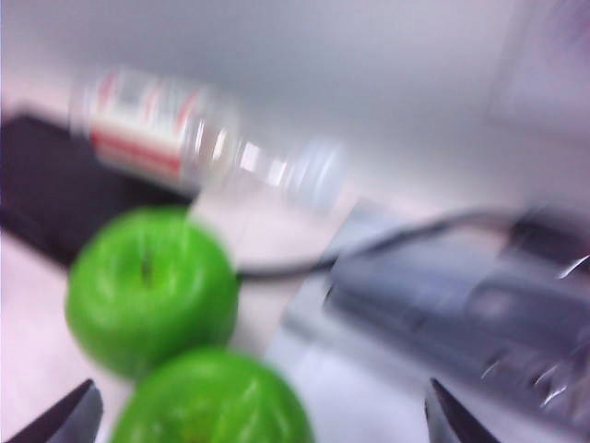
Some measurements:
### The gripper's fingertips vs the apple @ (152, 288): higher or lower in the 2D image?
In the 2D image, the gripper's fingertips appear lower than the apple @ (152, 288).

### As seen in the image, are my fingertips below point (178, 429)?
No.

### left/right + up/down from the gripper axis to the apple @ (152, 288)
The gripper should go 6 cm left and 4 cm down.

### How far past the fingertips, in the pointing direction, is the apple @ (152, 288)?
8 cm ahead.

